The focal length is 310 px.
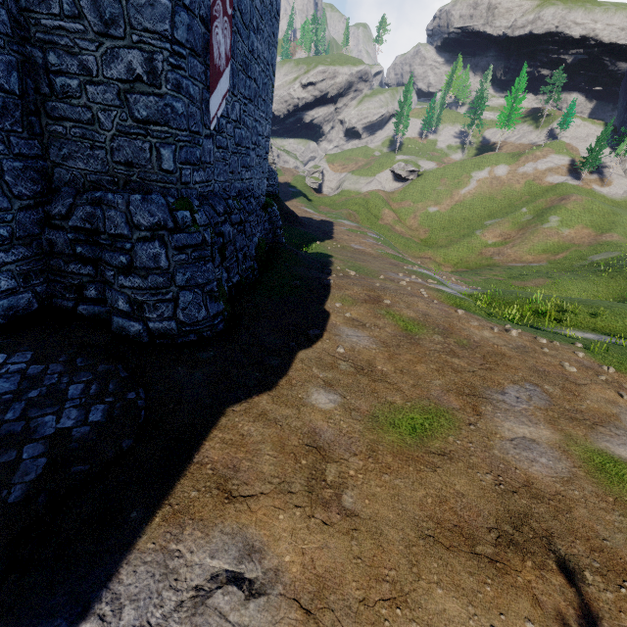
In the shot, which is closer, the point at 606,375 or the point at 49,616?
the point at 49,616

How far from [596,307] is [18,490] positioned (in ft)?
69.6

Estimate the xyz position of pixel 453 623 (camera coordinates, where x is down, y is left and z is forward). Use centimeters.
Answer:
(302, -136, 305)

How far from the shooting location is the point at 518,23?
74750mm

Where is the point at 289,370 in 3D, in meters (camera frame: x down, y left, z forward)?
(1.15, 0.48, 6.29)

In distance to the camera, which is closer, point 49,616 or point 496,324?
point 49,616

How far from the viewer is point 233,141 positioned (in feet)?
31.8

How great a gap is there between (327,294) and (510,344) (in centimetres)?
565

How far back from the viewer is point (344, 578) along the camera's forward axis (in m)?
3.21

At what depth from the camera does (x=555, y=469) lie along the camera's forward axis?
16.8 feet

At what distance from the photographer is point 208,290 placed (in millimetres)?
6926

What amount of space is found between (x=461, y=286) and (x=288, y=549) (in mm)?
21383

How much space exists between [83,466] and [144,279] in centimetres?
353

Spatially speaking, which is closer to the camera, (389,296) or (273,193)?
(389,296)

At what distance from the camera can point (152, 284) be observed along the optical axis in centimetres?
629

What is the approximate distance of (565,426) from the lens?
609 cm

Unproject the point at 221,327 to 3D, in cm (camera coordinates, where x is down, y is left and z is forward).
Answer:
(33, 211, 722)

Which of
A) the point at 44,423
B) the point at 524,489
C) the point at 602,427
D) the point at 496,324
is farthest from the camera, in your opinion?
the point at 496,324

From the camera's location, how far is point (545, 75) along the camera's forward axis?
3086 inches

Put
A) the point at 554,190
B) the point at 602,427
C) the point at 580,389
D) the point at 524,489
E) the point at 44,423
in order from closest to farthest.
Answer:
1. the point at 44,423
2. the point at 524,489
3. the point at 602,427
4. the point at 580,389
5. the point at 554,190

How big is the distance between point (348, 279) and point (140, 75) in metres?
8.71

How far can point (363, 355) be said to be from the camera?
737 cm

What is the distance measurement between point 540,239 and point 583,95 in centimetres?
6007
